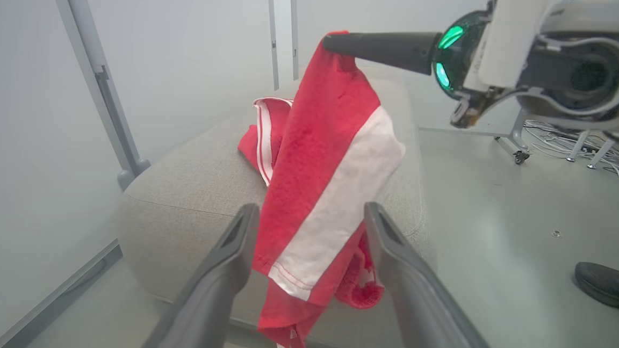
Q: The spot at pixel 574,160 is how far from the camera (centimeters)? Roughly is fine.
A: about 128 cm
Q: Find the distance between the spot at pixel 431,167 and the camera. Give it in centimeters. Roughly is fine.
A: about 119 cm
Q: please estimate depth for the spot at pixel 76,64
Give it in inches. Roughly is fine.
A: about 23 in
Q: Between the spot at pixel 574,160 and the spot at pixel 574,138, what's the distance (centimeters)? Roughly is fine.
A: about 32 cm
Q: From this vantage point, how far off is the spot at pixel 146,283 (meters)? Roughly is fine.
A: about 0.50 m
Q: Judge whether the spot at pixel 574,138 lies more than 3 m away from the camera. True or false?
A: false
